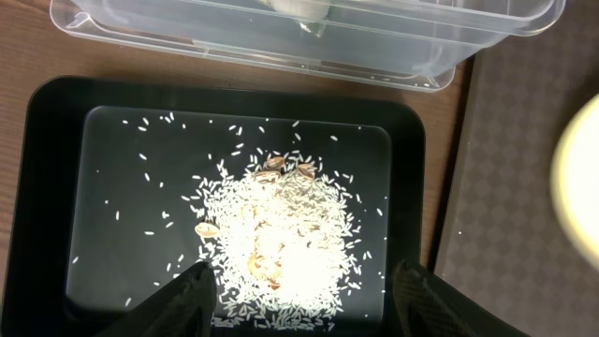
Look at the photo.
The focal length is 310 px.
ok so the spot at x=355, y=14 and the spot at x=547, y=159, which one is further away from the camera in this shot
The spot at x=547, y=159 is farther.

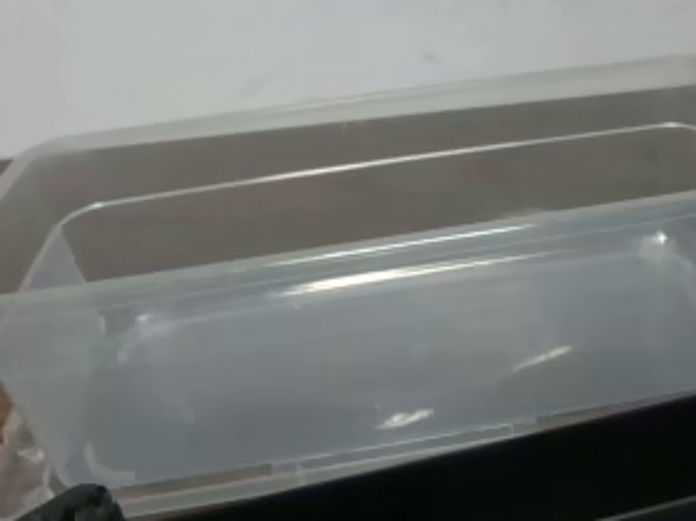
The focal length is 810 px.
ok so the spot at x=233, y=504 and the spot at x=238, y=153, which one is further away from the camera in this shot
The spot at x=238, y=153 is farther.

